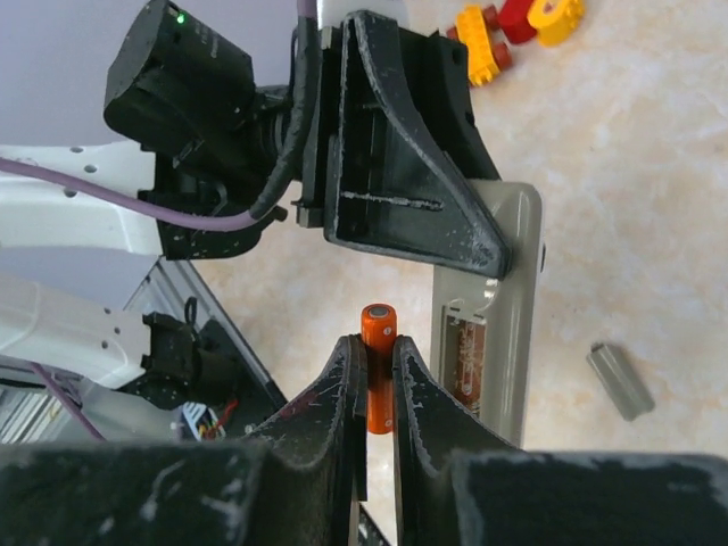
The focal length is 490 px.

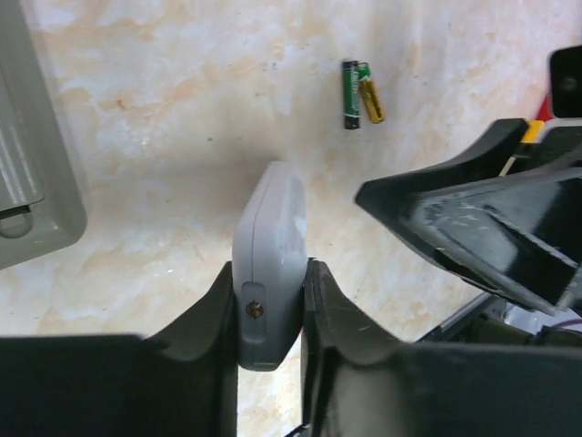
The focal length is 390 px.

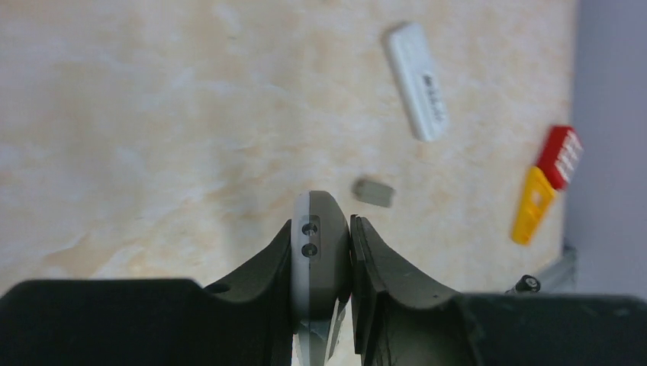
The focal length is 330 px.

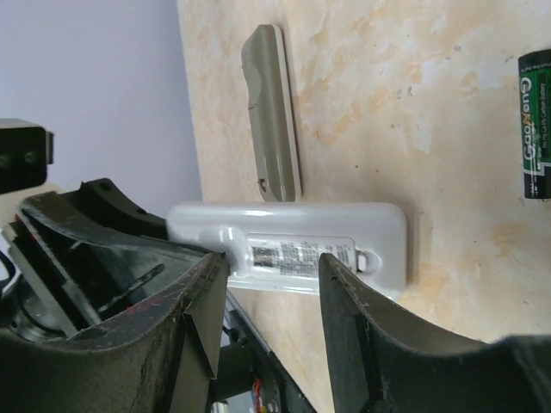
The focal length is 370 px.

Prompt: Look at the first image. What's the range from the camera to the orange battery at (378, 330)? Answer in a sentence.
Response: The camera depth at the orange battery at (378, 330) is 13.5 centimeters.

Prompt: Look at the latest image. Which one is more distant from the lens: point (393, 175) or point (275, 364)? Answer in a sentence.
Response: Seen from the camera, of point (393, 175) and point (275, 364) the further one is point (275, 364).

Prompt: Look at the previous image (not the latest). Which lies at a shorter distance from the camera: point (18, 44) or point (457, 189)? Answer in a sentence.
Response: When point (18, 44) and point (457, 189) are compared by distance to the camera, the closer is point (18, 44).

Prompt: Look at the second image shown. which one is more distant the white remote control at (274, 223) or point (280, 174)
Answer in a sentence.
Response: Of the white remote control at (274, 223) and point (280, 174), the more distant from the viewpoint is point (280, 174).

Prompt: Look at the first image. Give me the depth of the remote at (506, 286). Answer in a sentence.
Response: In camera coordinates, the remote at (506, 286) has a depth of 19.6 centimeters.

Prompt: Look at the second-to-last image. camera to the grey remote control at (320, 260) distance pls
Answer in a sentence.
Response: Relative to the camera, the grey remote control at (320, 260) sits at a depth of 10.6 centimeters.

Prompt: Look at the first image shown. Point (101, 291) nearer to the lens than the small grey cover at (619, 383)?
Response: no

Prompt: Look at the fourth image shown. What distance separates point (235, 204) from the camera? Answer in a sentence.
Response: Judging by eye, point (235, 204) is 19.9 centimeters from the camera.

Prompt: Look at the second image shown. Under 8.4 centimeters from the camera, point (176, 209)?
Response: no

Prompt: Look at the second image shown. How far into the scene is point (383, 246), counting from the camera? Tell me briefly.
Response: Measured from the camera, point (383, 246) is 33.3 centimeters away.

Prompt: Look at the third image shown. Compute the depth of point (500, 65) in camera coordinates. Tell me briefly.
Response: From the lens, point (500, 65) is about 48.2 centimeters away.

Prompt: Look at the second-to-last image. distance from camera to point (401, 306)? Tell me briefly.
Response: Measured from the camera, point (401, 306) is 6.0 centimeters away.

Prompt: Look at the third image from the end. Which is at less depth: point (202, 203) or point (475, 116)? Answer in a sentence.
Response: Point (202, 203) and point (475, 116) differ in depth, and the closer of them is point (202, 203).

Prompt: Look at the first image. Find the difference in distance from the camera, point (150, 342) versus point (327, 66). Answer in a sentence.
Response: Along the depth axis, point (150, 342) lies beyond point (327, 66) by 29.4 centimeters.

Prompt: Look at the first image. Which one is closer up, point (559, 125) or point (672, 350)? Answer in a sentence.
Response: The nearer to the camera, of point (559, 125) and point (672, 350), is point (672, 350).

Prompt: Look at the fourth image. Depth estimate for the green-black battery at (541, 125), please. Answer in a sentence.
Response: Judging by eye, the green-black battery at (541, 125) is 10.6 centimeters from the camera.

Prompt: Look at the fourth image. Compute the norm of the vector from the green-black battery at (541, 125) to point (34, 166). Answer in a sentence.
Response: Taking depth into account, the green-black battery at (541, 125) and point (34, 166) are 27.4 centimeters apart.

